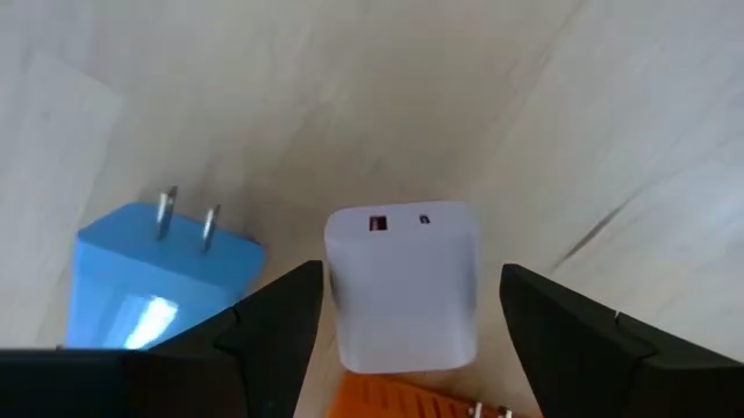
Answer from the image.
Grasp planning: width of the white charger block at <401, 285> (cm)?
Roughly 3.9 centimetres.
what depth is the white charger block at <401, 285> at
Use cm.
9.8 centimetres, roughly.
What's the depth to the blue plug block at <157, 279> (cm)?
9.7 centimetres from the camera.
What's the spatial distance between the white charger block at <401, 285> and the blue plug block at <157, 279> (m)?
roughly 0.063 metres
